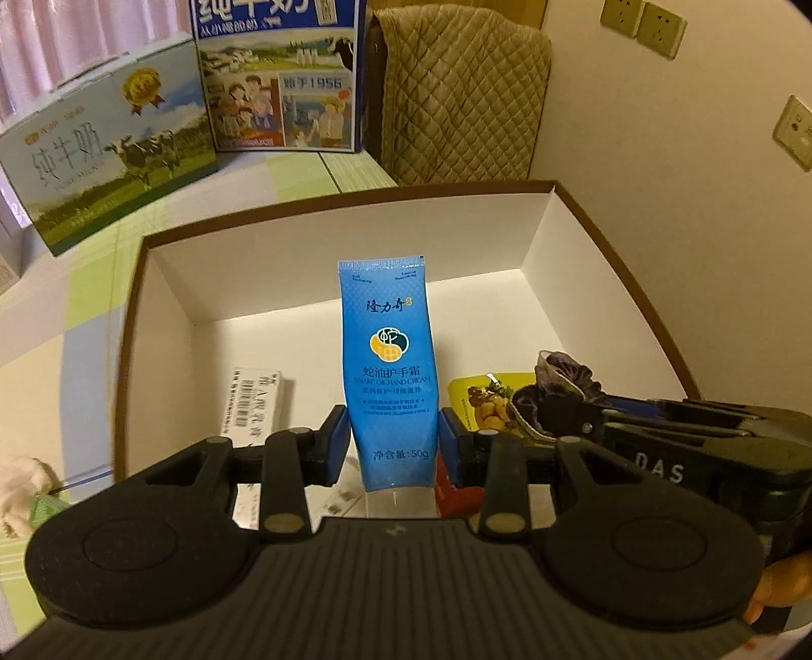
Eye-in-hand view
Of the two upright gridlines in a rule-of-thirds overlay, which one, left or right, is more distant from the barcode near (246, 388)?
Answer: Right.
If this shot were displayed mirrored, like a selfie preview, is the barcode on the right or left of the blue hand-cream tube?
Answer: Right.
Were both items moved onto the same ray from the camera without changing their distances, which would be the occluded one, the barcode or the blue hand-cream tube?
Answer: The barcode.
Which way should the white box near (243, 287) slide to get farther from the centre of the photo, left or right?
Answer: Left.
